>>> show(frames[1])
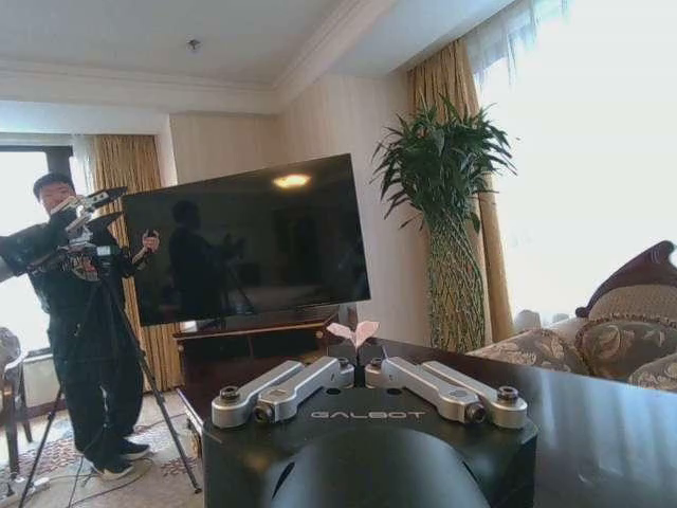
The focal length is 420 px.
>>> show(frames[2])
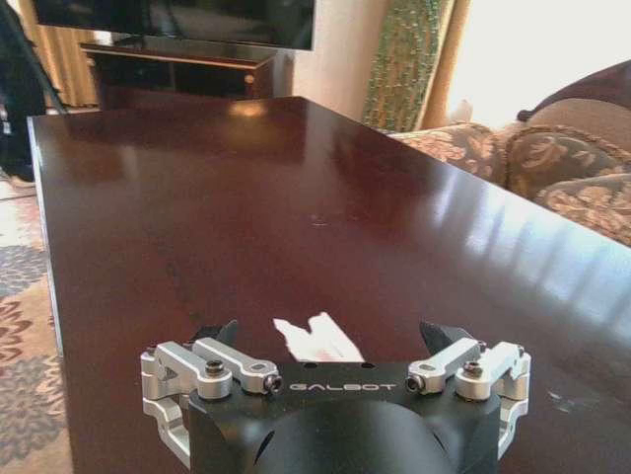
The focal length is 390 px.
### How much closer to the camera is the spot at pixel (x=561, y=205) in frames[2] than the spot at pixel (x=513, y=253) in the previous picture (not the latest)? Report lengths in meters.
1.62 metres

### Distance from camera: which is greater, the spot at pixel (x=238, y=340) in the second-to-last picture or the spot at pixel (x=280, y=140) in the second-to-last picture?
The spot at pixel (x=280, y=140) in the second-to-last picture

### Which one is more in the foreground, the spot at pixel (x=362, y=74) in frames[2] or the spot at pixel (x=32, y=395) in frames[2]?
The spot at pixel (x=32, y=395) in frames[2]

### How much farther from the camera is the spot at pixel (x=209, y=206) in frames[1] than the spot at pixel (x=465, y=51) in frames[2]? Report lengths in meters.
0.41 metres

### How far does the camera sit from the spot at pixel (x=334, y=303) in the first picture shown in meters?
~2.68 metres

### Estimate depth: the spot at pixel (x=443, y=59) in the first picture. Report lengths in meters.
~2.83 metres

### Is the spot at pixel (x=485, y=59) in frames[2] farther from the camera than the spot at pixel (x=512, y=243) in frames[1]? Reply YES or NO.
NO

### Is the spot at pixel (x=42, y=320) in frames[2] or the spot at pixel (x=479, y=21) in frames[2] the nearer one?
The spot at pixel (x=42, y=320) in frames[2]

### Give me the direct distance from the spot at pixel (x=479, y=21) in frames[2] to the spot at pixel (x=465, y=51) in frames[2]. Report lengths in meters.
~0.17 metres

